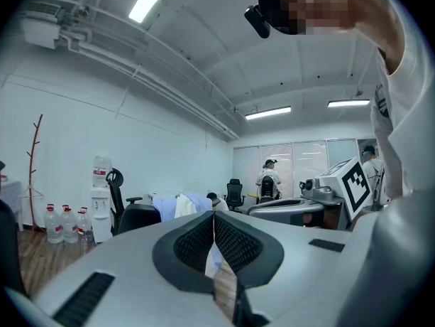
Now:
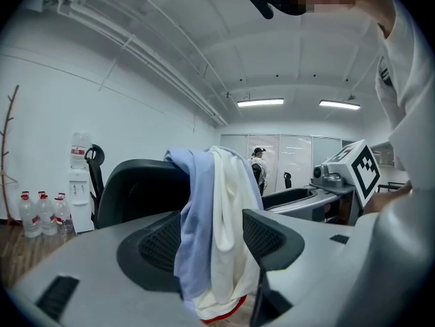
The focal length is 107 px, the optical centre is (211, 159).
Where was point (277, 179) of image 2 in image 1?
[293, 189]
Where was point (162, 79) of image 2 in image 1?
[172, 102]
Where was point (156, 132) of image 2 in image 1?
[170, 152]
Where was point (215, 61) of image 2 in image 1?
[219, 79]
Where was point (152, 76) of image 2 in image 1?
[162, 100]
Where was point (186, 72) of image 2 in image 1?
[193, 92]
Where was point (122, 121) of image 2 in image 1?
[138, 144]
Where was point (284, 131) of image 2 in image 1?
[297, 138]
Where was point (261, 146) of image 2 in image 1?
[274, 156]
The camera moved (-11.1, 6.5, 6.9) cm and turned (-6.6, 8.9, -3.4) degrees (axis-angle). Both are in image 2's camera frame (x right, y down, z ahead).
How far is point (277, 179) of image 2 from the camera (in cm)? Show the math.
Match in image 1: (293, 189)
Lens distortion: too large to triangulate
Depth by eye ~ 311.4 cm
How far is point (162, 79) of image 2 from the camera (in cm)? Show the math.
Match in image 1: (172, 102)
Lens distortion: too large to triangulate
Depth by eye ~ 195.4 cm
